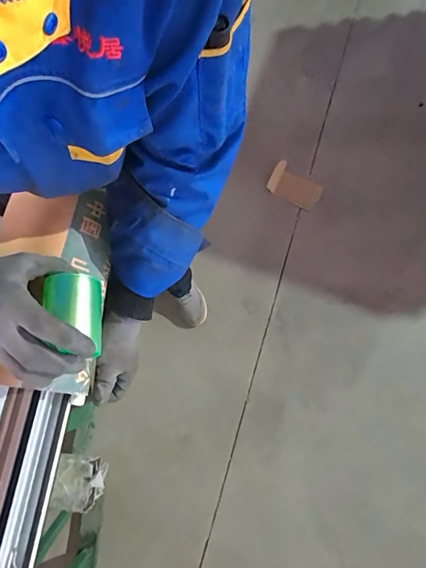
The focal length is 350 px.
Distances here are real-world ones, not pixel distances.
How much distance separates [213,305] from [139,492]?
74.0 cm

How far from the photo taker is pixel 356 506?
1.263 metres

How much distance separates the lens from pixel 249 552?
122.6 centimetres

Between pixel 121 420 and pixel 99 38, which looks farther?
pixel 121 420

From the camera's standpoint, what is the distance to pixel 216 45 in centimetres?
26.1

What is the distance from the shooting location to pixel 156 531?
4.055 ft

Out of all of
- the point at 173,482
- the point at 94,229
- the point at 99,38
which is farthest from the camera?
the point at 173,482

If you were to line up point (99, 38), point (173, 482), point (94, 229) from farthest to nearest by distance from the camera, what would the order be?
point (173, 482) > point (94, 229) > point (99, 38)

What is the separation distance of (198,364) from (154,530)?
0.600 m

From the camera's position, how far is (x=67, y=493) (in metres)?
0.469

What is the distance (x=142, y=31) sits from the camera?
0.219m

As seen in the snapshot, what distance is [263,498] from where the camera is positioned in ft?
3.778

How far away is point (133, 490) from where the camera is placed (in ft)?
4.229

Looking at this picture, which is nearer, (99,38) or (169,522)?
(99,38)

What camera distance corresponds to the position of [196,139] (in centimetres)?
34.8

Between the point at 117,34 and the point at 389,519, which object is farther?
the point at 389,519

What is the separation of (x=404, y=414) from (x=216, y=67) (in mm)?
1229

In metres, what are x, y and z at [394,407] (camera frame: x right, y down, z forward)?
(0.607, 0.413, 1.170)

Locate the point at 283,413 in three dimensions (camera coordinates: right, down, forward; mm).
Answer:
(251, 462, 1242)

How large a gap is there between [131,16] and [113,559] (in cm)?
155.2

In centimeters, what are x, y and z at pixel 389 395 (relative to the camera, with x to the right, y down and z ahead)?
(59.7, 37.8, 118.1)

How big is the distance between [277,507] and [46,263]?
3.787 ft

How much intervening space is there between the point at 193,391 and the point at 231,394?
0.140m
